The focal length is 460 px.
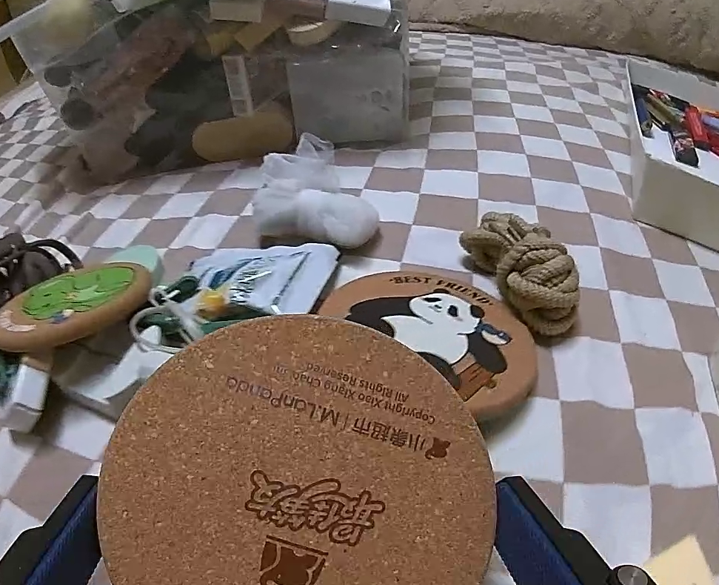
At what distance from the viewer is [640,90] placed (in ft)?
1.421

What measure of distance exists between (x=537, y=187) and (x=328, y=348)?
0.255m

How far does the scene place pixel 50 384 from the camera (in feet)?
0.669

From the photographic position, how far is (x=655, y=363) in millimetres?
189

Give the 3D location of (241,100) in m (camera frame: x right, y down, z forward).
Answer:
(-0.094, -0.165, 0.355)

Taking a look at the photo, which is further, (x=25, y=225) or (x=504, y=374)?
(x=25, y=225)

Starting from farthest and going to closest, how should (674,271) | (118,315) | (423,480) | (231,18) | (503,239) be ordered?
(231,18)
(674,271)
(503,239)
(118,315)
(423,480)

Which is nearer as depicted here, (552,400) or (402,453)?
(402,453)

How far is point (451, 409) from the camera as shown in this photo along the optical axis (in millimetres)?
107

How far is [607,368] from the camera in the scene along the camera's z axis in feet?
0.621

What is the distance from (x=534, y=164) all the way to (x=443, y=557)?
31.0 cm

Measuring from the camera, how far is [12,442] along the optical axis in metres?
0.177

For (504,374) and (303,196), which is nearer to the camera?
(504,374)

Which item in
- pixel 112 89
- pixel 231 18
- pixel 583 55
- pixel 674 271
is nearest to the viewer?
pixel 674 271

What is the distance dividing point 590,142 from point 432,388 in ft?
1.158

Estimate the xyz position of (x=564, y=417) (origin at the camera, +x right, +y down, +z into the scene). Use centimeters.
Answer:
(8.7, 4.9, 17.2)

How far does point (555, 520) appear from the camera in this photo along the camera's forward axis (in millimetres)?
85

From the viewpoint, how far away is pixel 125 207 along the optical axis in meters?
0.349

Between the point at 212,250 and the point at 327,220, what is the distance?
3.26 inches

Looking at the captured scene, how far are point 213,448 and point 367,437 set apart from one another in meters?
0.035

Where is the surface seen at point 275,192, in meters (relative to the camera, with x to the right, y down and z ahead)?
(-0.047, -0.058, 0.257)

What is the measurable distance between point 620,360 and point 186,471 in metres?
0.194

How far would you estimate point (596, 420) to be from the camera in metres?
0.169
